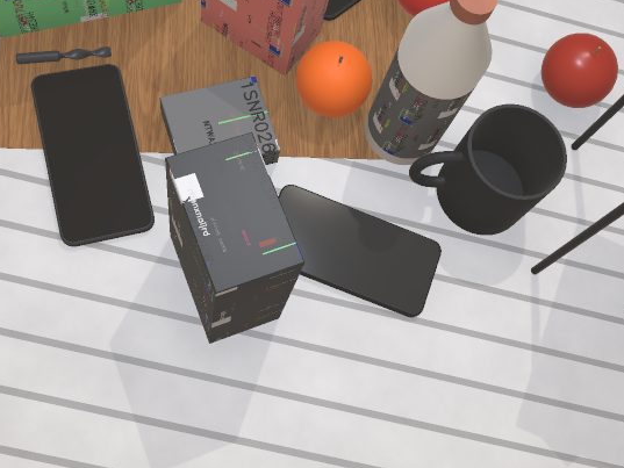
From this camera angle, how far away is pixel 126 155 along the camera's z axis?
708 millimetres

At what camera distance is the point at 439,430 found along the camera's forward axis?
0.681m

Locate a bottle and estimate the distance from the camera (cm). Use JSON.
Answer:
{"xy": [432, 73], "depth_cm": 60.3}

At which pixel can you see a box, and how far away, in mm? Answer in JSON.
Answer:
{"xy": [231, 236], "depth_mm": 534}

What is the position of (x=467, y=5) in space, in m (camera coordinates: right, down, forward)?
(0.104, -0.153, 0.553)

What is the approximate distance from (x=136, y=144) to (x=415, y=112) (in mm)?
237

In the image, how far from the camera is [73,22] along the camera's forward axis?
74.6 cm

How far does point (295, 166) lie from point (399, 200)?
96 millimetres

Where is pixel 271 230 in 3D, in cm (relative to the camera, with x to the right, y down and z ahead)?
(-2.6, -0.2, 53.9)

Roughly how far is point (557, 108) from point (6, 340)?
0.528 metres

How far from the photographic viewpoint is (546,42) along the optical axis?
2.668 ft

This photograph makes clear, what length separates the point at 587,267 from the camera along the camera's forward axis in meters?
0.744

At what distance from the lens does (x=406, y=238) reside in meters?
0.720

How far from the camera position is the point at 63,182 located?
69.3 centimetres

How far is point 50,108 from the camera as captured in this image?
0.712 metres
